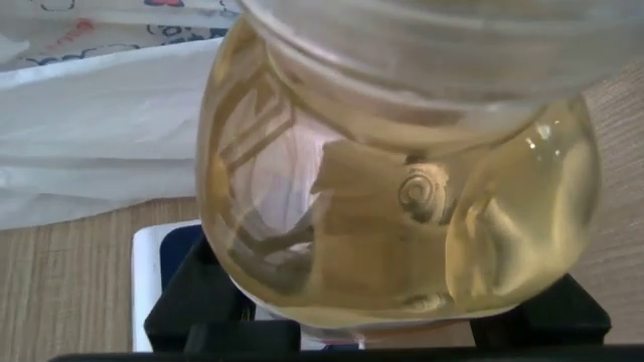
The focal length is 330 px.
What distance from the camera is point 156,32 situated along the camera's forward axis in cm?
26.7

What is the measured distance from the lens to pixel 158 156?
19.1cm

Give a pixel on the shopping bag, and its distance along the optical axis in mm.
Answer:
[101, 131], 178 mm

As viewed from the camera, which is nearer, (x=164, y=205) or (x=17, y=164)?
(x=17, y=164)

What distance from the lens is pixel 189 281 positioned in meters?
0.081

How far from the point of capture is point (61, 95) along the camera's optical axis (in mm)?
158

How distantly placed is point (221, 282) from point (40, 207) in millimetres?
187

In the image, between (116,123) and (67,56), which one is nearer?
(116,123)

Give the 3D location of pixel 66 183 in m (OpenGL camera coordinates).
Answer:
(-0.151, -0.002, -0.194)

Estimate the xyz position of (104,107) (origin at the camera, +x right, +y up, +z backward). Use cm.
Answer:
(-11.4, 3.8, -17.3)

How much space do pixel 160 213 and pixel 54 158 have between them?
0.067 metres

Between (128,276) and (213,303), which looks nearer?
(213,303)

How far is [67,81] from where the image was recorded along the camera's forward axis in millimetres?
152

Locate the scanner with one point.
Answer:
(160, 282)

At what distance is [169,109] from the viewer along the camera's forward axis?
18.0 centimetres

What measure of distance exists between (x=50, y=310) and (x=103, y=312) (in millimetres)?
25

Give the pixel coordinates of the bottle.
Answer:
(404,172)

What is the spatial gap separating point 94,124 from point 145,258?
79 millimetres

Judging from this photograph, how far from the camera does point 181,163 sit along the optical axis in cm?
20.3

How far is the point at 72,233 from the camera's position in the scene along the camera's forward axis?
199 millimetres
